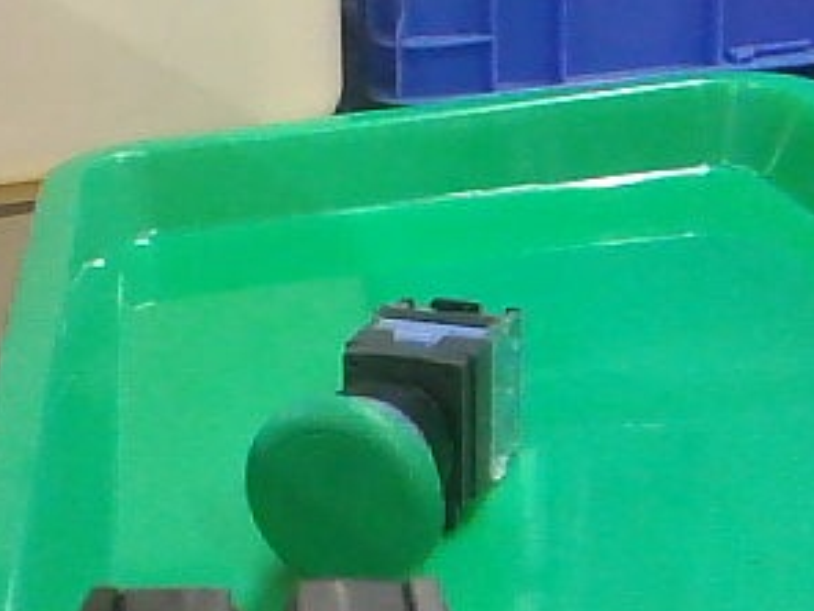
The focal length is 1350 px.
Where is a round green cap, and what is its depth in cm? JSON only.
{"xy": [342, 474], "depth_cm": 25.1}
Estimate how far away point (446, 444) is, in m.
0.27
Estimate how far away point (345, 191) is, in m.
0.47
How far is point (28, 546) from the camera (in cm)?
24.3
